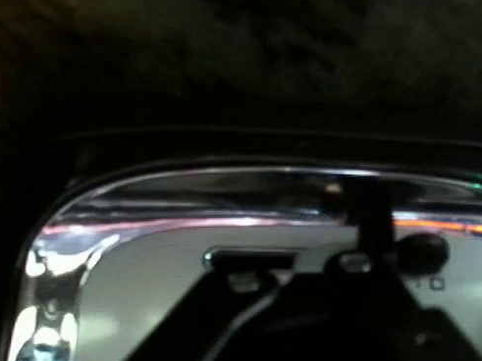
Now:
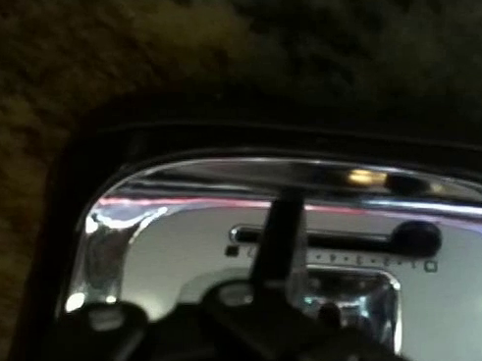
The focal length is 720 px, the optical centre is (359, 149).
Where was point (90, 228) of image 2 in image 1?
[34, 261]
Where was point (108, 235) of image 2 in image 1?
[56, 268]
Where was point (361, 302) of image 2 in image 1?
hidden
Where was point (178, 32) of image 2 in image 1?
[129, 22]
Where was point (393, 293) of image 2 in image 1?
hidden
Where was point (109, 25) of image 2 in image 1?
[46, 16]
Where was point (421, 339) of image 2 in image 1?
out of view
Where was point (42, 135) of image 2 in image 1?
out of view
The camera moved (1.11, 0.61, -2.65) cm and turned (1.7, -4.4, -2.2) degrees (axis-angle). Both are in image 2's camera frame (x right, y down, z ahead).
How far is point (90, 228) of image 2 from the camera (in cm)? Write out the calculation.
Match in image 1: (34, 261)
Lens distortion: small
With the camera's turn undone = (34, 261) rotated by (-1.7, 4.4, 2.2) degrees = (93, 268)
Shift in y = 268 - 228 = 40 px
Pixels from centre = 268 - 149 = 119 px
Depth = (focal length * move down - pixels from centre * move ahead) / shift = (720 * 0.61 - 119 * (-2.65)) / 40 = (439.2 - (-315.35)) / 40 = 754.55 / 40 = 18.9 cm
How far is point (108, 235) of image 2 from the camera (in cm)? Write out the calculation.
Match in image 1: (56, 268)
Lens distortion: small
With the camera's turn undone = (56, 268) rotated by (-1.7, 4.4, 2.2) degrees = (113, 276)
Shift in y = 276 - 235 = 41 px
Pixels from centre = 276 - 149 = 127 px
Depth = (focal length * move down - pixels from centre * move ahead) / shift = (720 * 0.61 - 127 * (-2.65)) / 41 = (439.2 - (-336.55)) / 41 = 775.75 / 41 = 18.9 cm
